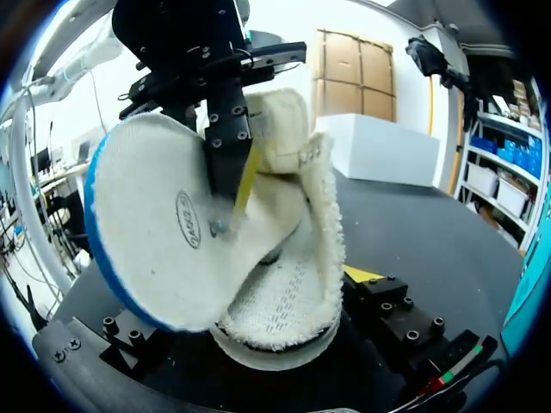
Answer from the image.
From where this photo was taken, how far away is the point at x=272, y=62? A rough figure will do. Roughly 9 centimetres.
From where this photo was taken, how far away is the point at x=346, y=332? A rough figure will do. Roughly 8 centimetres.
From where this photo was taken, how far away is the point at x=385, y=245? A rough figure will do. Roughly 16 centimetres.
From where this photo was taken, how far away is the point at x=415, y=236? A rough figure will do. Roughly 17 centimetres.
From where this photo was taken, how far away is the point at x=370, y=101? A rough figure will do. Roughly 125 centimetres.
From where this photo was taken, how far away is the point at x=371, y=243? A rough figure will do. Roughly 17 centimetres.
